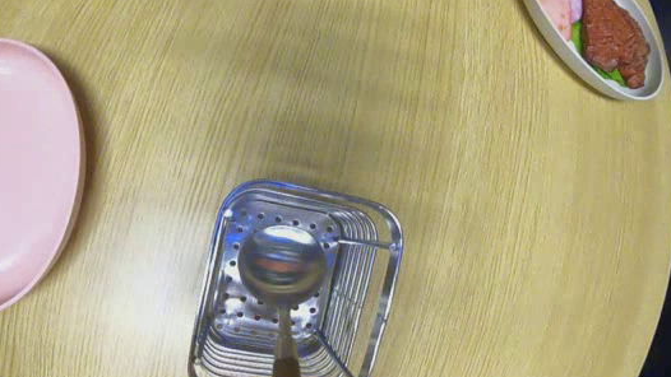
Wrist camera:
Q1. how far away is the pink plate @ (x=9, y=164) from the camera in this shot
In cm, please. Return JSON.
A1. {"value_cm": 21.4}

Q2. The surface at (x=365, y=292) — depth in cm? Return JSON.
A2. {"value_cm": 25.6}

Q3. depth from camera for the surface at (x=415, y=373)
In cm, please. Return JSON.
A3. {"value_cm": 25.7}

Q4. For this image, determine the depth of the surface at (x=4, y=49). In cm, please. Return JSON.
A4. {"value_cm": 20.3}

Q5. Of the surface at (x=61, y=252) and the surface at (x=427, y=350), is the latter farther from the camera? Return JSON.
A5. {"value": true}

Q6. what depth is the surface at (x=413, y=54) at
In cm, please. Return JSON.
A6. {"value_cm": 29.1}

